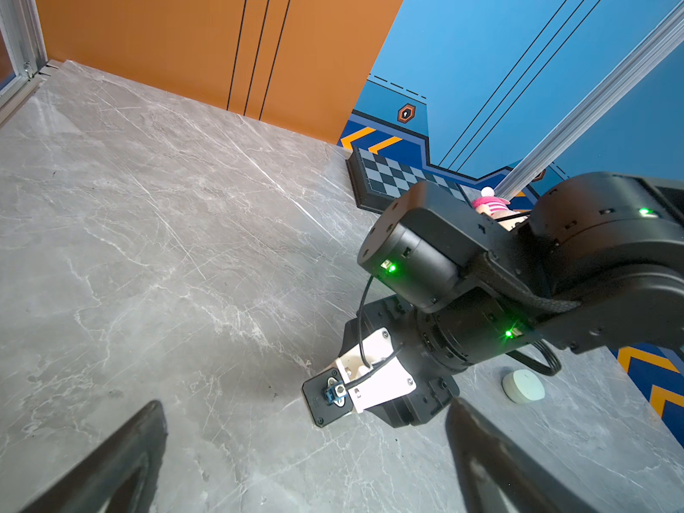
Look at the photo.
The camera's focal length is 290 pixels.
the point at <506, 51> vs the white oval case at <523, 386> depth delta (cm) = 22
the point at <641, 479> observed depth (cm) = 49
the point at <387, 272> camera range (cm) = 20
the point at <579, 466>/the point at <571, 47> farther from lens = point at <571, 47>
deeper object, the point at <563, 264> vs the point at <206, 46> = point at <206, 46>
